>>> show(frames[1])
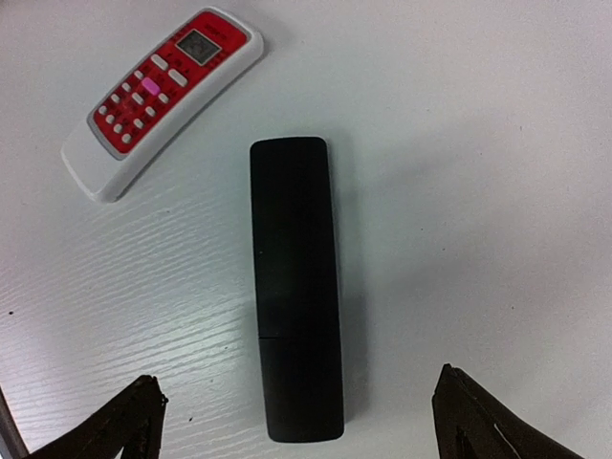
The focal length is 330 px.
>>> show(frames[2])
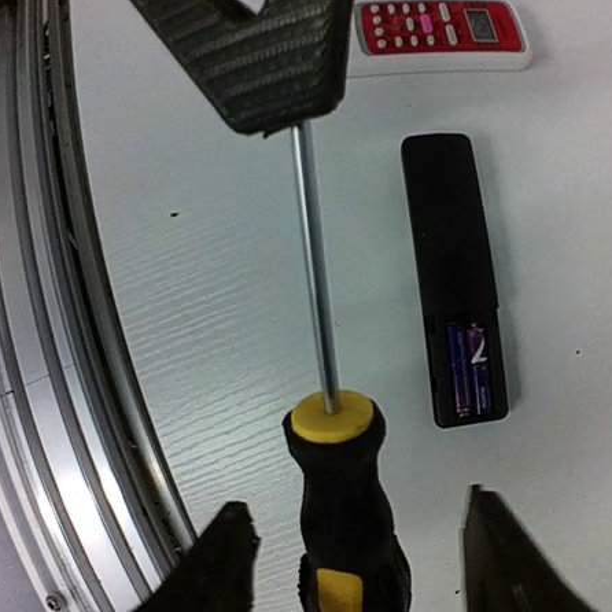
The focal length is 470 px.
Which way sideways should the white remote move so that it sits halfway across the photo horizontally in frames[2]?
left

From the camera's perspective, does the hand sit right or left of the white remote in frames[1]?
right

